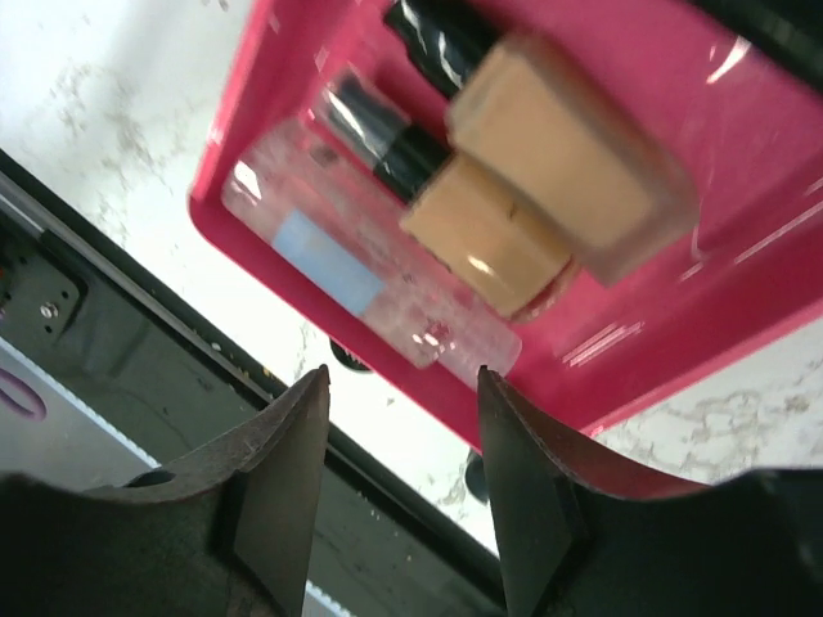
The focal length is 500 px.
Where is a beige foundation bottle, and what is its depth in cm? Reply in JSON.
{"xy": [527, 115], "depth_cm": 13.4}
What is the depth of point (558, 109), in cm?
13.2
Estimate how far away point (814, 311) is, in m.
0.131
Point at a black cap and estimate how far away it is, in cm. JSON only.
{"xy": [446, 37], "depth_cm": 13.9}
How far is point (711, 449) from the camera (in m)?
0.313
